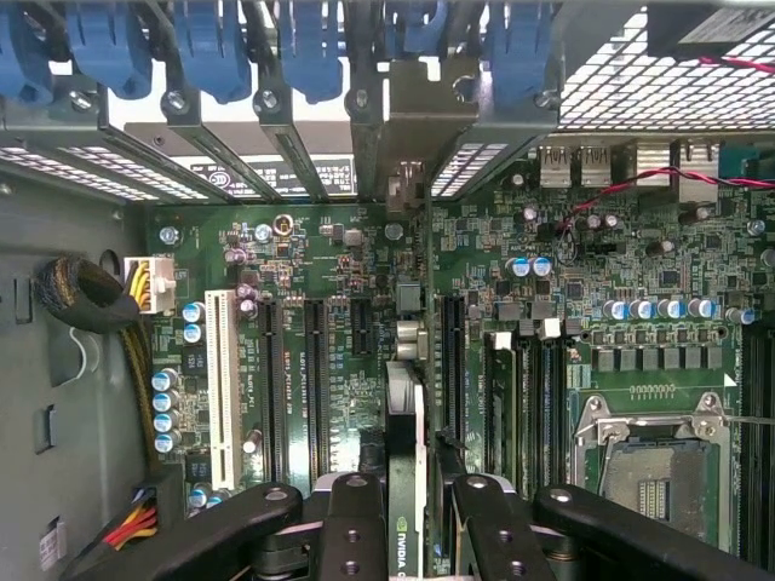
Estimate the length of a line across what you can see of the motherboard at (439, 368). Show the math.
Real size ≈ 27.0 cm
Endpoints: (159, 379), (742, 358)
Size in the image = √((742 − 159)² + (379 − 358)²) = 583 px
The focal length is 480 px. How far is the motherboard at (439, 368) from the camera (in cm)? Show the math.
Depth = focal length × real size / size in the image = 480 × 27.0 / 583 = 22.2 cm
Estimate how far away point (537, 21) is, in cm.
9.0
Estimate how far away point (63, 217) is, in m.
0.166
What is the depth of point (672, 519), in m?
0.225
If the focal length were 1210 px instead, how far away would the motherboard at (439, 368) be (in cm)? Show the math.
Depth = focal length × real size / size in the image = 1210 × 27.0 / 583 = 56.0 cm
